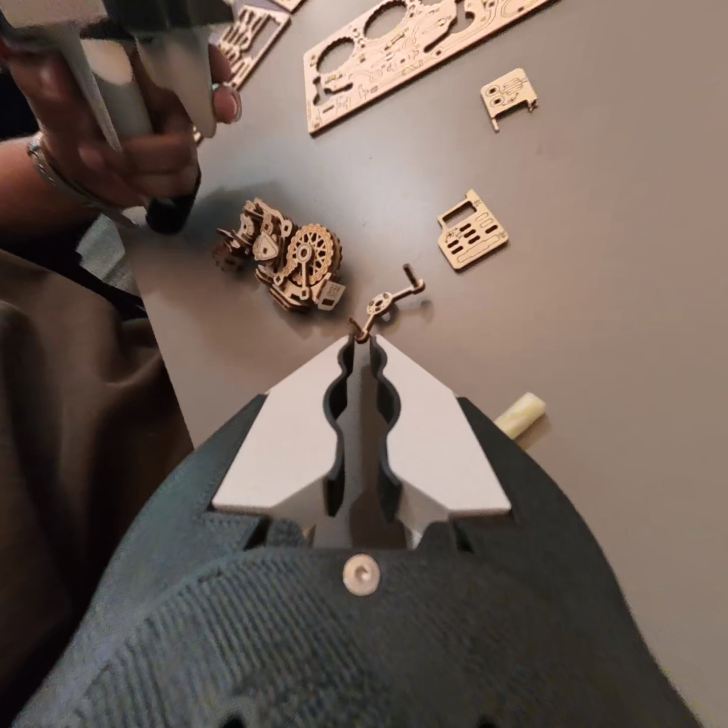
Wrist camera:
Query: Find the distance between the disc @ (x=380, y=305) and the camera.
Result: 16.0cm or so.
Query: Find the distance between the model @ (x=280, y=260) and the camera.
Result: 18.0cm or so.
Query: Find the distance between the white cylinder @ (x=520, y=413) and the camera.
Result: 11.9cm or so.
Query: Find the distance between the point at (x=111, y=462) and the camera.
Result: 19.8cm or so.
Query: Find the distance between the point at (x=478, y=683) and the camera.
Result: 4.0cm or so.
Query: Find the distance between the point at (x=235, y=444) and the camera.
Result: 7.8cm or so.
